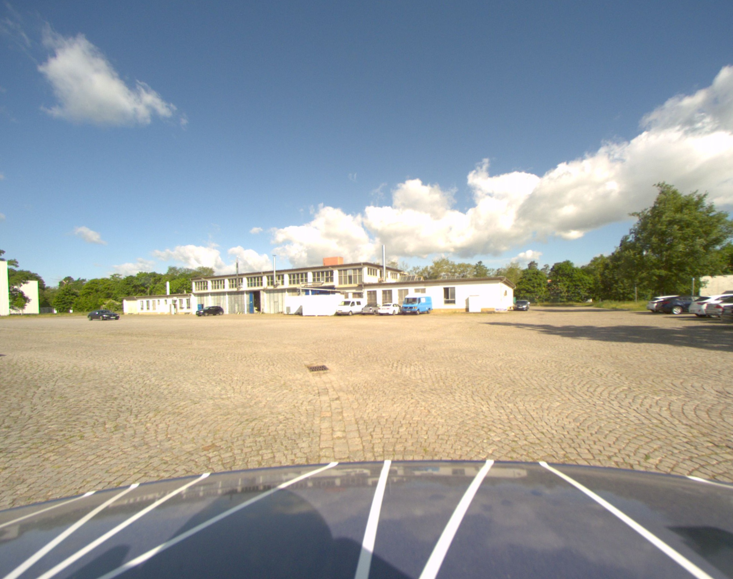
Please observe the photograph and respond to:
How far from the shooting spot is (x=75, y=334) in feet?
73.7

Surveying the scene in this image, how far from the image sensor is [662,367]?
609 cm

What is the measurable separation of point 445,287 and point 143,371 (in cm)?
3555

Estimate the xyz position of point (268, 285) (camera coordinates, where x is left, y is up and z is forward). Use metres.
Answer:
(16.89, 0.54, 54.58)

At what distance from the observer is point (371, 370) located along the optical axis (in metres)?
7.46

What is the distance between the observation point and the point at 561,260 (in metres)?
76.3

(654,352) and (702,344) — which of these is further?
(702,344)

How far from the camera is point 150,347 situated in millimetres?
14036

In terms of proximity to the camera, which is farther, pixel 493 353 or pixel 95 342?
pixel 95 342

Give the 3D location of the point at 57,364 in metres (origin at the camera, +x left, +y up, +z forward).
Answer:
(9.28, -2.31, 9.72)

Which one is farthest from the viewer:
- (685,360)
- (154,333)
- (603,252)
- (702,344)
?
(603,252)

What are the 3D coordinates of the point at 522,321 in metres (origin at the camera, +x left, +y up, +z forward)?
(-11.69, -2.38, 21.62)

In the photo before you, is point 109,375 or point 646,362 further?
point 109,375

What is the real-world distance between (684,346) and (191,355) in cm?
1604

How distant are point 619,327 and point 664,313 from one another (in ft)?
38.5

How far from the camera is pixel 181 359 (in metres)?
10.1

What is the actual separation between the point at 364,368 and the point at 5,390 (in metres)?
7.46

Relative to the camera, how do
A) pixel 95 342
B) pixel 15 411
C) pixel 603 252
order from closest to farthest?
pixel 15 411 < pixel 95 342 < pixel 603 252

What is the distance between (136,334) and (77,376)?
15.6m

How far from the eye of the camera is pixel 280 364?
8794 millimetres

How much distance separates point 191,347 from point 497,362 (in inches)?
489

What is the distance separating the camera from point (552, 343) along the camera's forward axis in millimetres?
10391

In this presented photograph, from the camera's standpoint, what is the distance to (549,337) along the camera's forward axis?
12614mm
